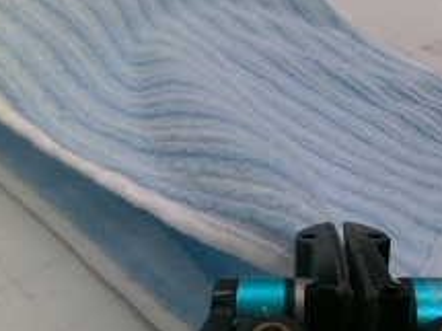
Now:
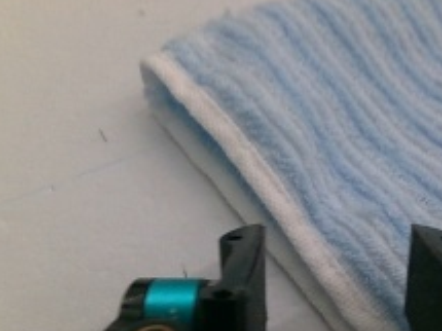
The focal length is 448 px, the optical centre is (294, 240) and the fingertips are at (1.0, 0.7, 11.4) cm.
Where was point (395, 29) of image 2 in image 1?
[104, 8]
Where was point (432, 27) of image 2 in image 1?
[136, 16]
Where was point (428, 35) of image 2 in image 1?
[132, 21]
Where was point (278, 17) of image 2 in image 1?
out of view
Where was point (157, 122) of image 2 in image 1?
out of view
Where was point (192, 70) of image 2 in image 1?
out of view
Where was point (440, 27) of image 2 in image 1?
[142, 18]
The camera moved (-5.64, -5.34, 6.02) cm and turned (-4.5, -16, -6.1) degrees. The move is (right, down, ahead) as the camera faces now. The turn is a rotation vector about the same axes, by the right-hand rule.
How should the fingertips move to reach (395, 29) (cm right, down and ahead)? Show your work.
Same point in image 1: (104, 8)
Lens distortion: small
Without the rotation = (104, 8) rotated by (4.5, 16, 6.1) degrees = (260, -33)
Disparity in x = 260 - 395 = -135 px
Pixels from centre = 260 - 294 = -34 px
Depth = (focal length * move right - pixels from centre * move ahead) / disparity = (448 * (-5.64) - (-34) * 6.02) / (-135) = (-2526.72 - (-204.68)) / (-135) = -2322.04 / (-135) = 17.2 cm
Right of the camera = (x - centre x) * depth / focal length = (395 - 294) * 17.2 / 448 = 3.9 cm
Down from the camera = (y - centre y) * depth / focal length = (29 - 240) * 17.2 / 448 = -8.1 cm
Offset = (right, down, depth) - fingertips = (3.9, -8.1, 17.2) - (1.0, 0.7, 11.4) = (2.9, -8.8, 5.8) cm
If I closed now, would that point be between the fingertips? no
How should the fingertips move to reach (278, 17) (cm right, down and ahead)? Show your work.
Same point in image 1: out of view, so can't triangulate
Estimated depth: about 16.0 cm
Right of the camera = (x - centre x) * depth / focal length = (278 - 294) * 16.0 / 448 = -0.6 cm
Down from the camera = (y - centre y) * depth / focal length = (17 - 240) * 16.0 / 448 = -8.0 cm
Offset = (right, down, depth) - fingertips = (-0.6, -8.0, 16.0) - (1.0, 0.7, 11.4) = (-1.6, -8.7, 4.6) cm
If I closed now, would that point be between the fingertips? no
